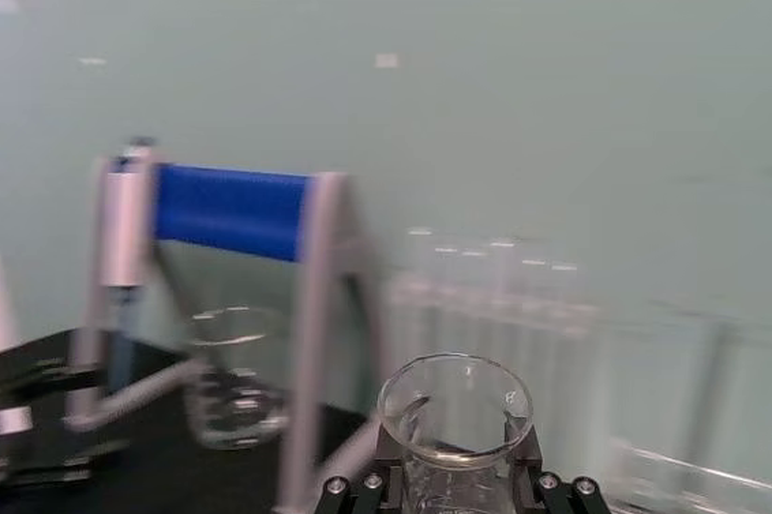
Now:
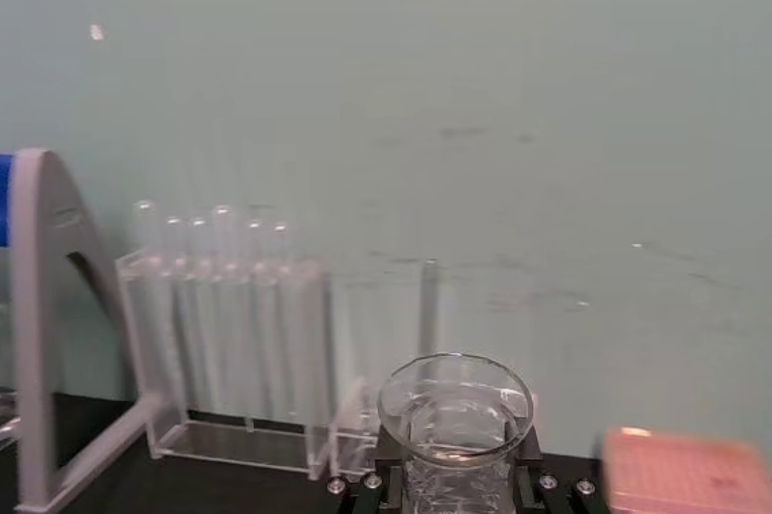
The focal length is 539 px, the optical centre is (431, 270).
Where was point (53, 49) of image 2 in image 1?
[347, 79]
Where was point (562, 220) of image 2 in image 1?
out of view
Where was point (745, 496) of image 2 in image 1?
out of view
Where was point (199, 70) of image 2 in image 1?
[484, 97]
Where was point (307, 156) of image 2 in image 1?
[589, 189]
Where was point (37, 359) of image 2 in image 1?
[313, 373]
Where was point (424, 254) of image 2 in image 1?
[719, 310]
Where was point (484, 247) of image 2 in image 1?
out of view
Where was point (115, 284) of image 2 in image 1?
[381, 307]
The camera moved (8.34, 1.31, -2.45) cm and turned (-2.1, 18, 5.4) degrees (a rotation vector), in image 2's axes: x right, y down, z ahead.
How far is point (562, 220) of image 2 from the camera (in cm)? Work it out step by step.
Same point in image 1: out of view, so can't triangulate
Depth by eye ≈ 41.6 cm
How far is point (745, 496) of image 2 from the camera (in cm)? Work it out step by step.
Same point in image 1: out of view, so can't triangulate
Depth by eye ≈ 36.6 cm
